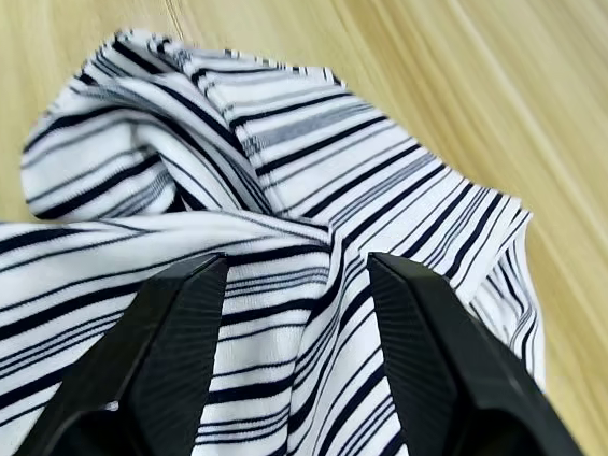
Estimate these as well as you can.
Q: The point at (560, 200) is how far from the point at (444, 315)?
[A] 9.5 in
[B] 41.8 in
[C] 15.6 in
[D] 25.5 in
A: A
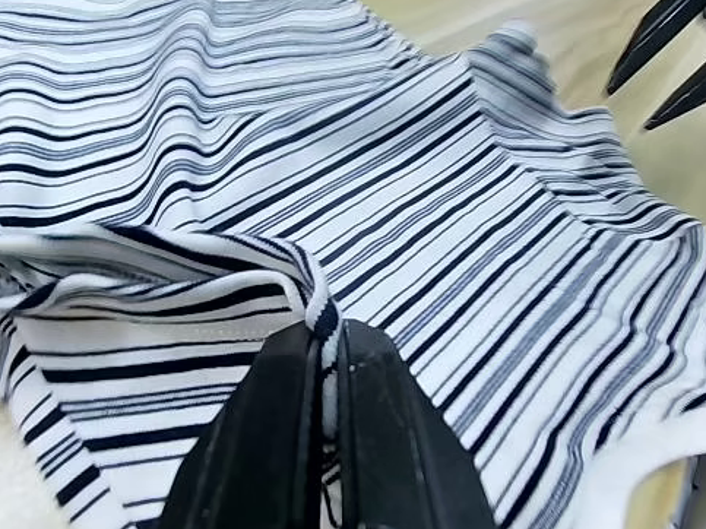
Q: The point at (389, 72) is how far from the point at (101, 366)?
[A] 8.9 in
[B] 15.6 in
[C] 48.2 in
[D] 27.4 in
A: A
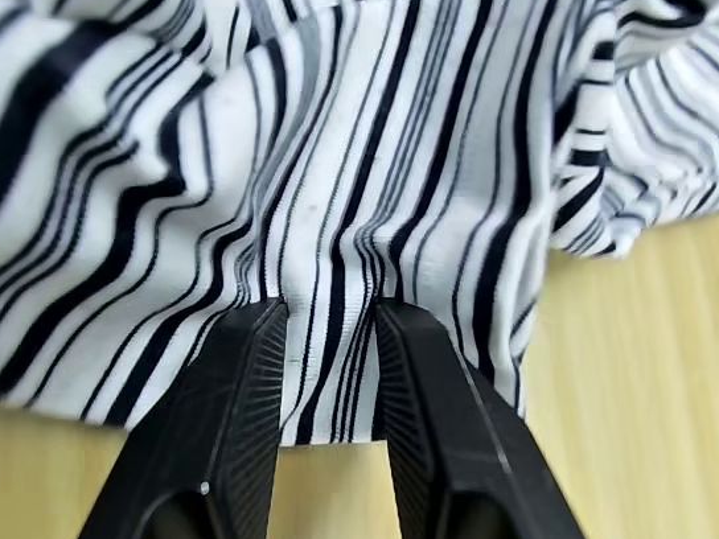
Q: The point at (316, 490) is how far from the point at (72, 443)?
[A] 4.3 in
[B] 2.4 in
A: B
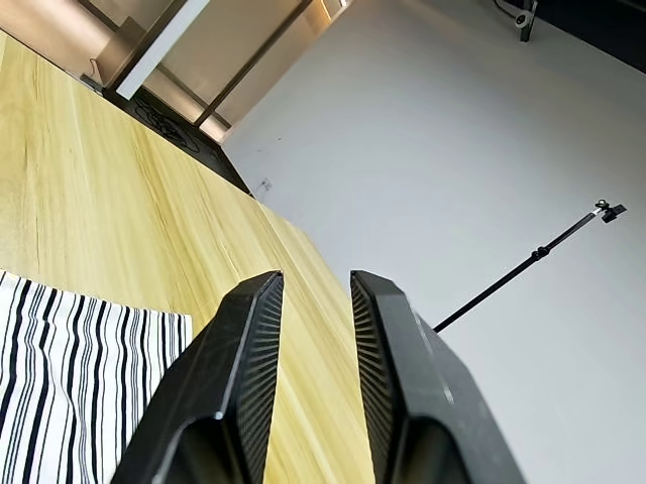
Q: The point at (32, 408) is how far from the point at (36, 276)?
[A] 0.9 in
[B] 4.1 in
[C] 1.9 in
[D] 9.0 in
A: B
